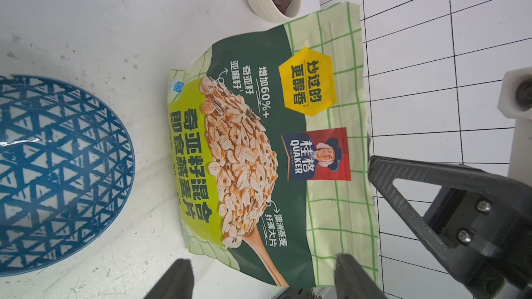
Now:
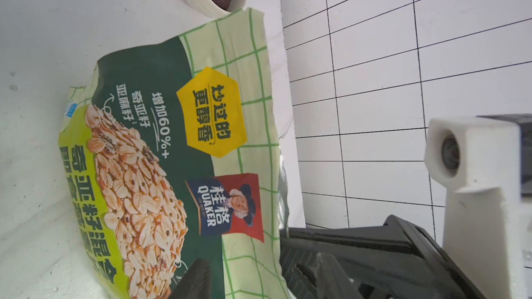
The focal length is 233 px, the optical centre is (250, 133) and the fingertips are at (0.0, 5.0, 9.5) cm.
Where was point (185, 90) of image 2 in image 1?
[285, 65]
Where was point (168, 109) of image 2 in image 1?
[269, 80]
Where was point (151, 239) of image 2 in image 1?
[247, 183]
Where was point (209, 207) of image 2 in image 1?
[297, 158]
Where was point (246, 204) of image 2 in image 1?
[333, 153]
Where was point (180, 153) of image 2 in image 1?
[277, 114]
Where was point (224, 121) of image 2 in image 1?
[317, 88]
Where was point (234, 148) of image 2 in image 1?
[324, 109]
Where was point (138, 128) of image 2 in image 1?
[243, 94]
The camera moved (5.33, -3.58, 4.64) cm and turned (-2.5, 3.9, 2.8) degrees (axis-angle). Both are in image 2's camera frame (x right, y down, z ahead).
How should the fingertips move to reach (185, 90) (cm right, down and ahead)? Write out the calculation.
Same point in image 1: (285, 65)
Lens distortion: small
Corrected for the turn = (285, 65) rotated by (2.5, -3.9, -2.8) degrees = (266, 53)
Disparity in x = 266 - 185 = 81 px
Pixels from centre = 266 - 250 = 16 px
Depth = (focal length * move right - pixels from centre * move ahead) / disparity = (233 * 5.33 - 16 * 4.64) / 81 = (1241.89 - 74.24) / 81 = 1167.65 / 81 = 14.4 cm
Right of the camera ≈ -4.0 cm
Down from the camera ≈ -2.5 cm
From the fingertips = (right, down, depth) - fingertips = (-4.0, -2.5, 14.4) - (0.0, 5.0, 9.5) = (-4.0, -7.5, 4.9) cm
Is that point where the fingertips would close? no
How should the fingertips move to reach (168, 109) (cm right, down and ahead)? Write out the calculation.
Same point in image 1: (269, 80)
Lens distortion: small
Corrected for the turn = (269, 80) rotated by (2.5, -3.9, -2.8) degrees = (250, 69)
Disparity in x = 250 - 168 = 82 px
Pixels from centre = 250 - 250 = 0 px
Depth = (focal length * move right - pixels from centre * move ahead) / disparity = (233 * 5.33 - 0 * 4.64) / 82 = (1241.89 - 0) / 82 = 1241.89 / 82 = 15.1 cm
Right of the camera ≈ -5.3 cm
Down from the camera ≈ -1.4 cm
From the fingertips = (right, down, depth) - fingertips = (-5.3, -1.4, 15.1) - (0.0, 5.0, 9.5) = (-5.3, -6.4, 5.6) cm
Is that point where the fingertips would close? no
